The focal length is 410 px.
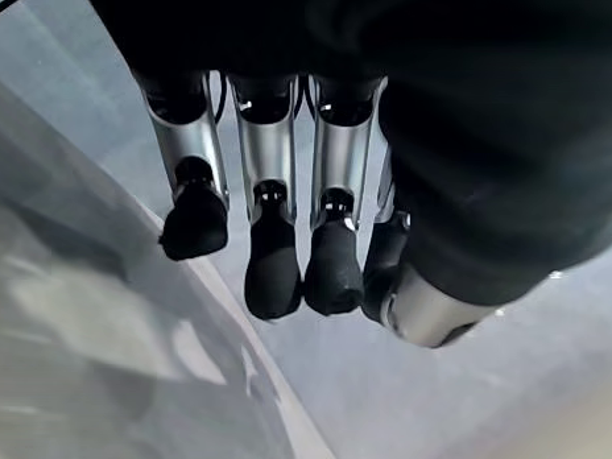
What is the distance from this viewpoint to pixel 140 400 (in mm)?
71

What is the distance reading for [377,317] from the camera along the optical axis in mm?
118

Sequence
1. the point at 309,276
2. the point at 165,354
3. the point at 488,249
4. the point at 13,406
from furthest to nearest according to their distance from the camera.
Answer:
the point at 309,276 > the point at 165,354 > the point at 488,249 > the point at 13,406

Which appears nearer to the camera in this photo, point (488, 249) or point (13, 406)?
point (13, 406)

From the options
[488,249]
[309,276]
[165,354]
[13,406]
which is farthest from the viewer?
[309,276]

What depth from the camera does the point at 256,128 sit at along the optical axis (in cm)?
13.2

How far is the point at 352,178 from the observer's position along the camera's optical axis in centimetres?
13.5

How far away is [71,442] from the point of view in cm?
5.2

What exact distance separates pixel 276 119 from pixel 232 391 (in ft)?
0.269

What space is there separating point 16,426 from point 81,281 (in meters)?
0.035

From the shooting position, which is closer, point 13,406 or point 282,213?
point 13,406

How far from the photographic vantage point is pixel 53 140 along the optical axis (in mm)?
113

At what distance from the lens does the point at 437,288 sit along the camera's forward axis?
0.082 metres

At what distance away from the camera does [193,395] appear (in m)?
0.089

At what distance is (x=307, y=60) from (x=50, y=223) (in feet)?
0.188

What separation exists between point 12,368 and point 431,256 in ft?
0.221

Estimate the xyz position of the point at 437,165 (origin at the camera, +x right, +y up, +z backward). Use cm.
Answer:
(1.9, 0.9, -6.3)

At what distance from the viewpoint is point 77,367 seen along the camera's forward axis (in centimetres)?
6.2

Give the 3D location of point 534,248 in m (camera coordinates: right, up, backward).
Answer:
(0.036, -0.003, -0.065)

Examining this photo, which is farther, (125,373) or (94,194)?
(94,194)

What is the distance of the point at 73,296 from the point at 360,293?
0.073 metres

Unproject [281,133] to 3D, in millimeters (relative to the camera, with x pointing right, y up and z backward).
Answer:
(-8, 29, -135)
